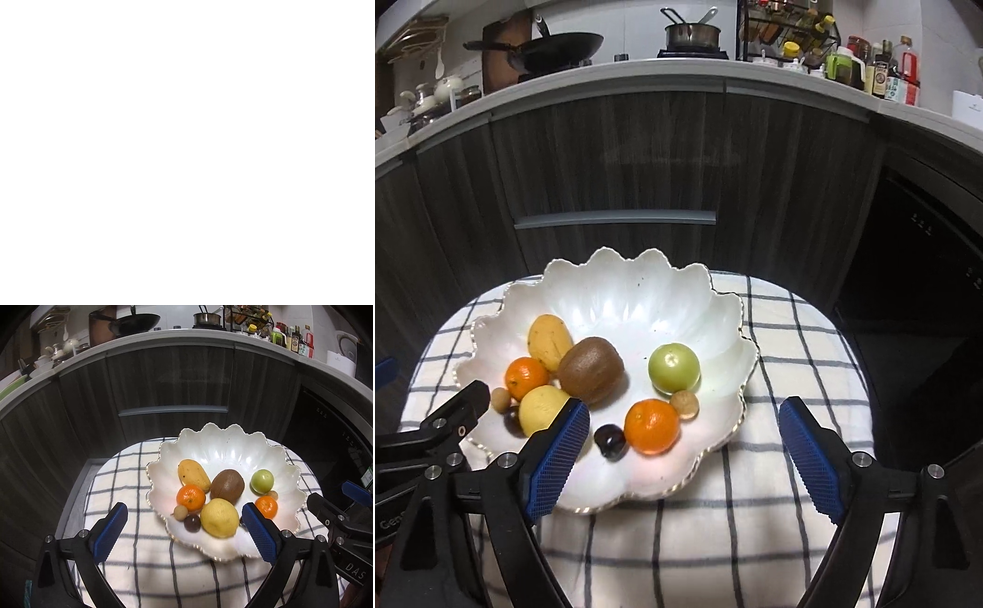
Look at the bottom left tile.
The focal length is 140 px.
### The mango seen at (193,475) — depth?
25.8 centimeters

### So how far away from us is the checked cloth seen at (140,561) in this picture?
18.2 centimeters

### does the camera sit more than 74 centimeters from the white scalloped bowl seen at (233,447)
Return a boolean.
False

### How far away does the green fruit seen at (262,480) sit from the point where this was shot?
23.7 centimeters

